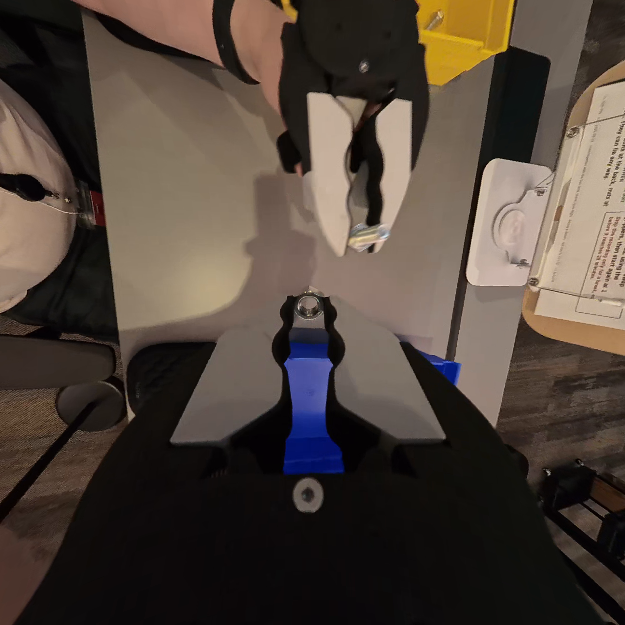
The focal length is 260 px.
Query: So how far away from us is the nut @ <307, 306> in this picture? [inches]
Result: approximately 5.8 in
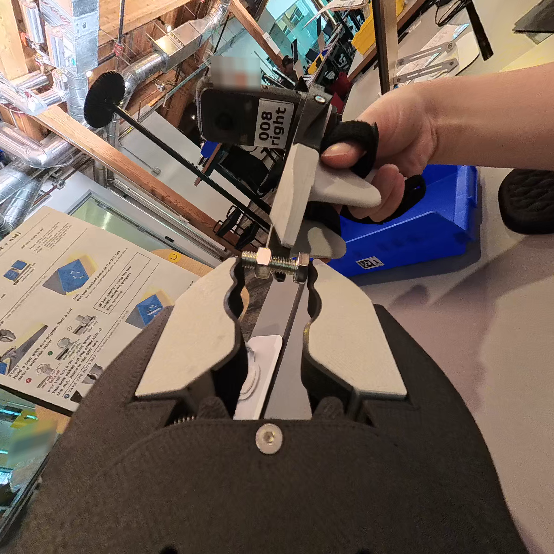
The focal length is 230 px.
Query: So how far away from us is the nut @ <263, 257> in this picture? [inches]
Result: approximately 4.9 in
